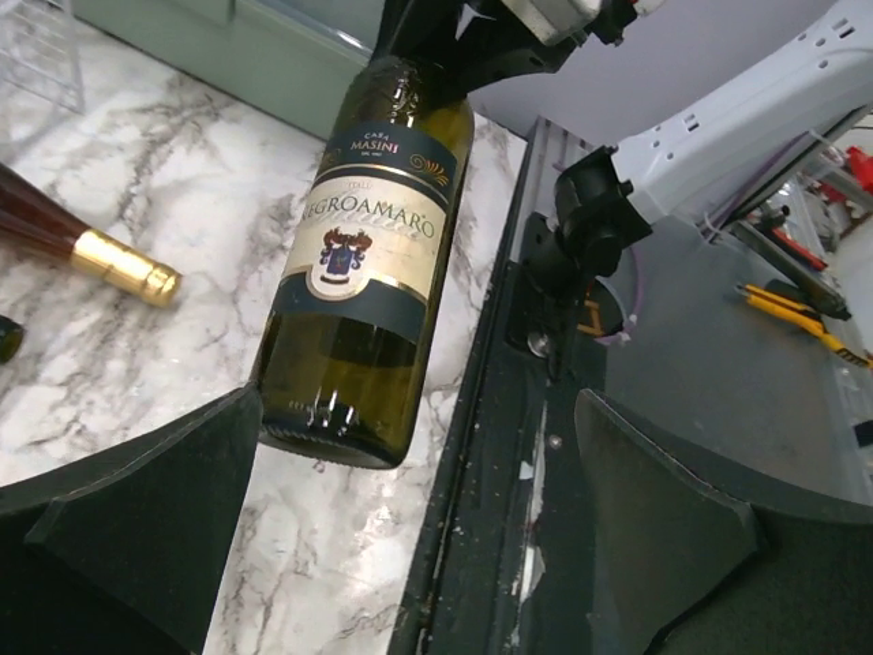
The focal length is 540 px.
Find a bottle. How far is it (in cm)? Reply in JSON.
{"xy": [341, 365], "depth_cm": 20.7}
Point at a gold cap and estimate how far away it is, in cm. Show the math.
Location: (104, 258)
Opposite edges: (116, 286), (134, 250)
Size in the image = √((134 − 116)² + (286 − 250)²) = 40 px
Real size ≈ 2.7 cm
Depth = focal length × real size ÷ size in the image = 540 × 2.7 ÷ 40 = 36.5 cm
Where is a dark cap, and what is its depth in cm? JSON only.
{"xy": [10, 330], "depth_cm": 29.0}
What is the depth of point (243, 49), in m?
0.48
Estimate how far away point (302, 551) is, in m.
0.34
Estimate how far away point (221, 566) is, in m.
0.12
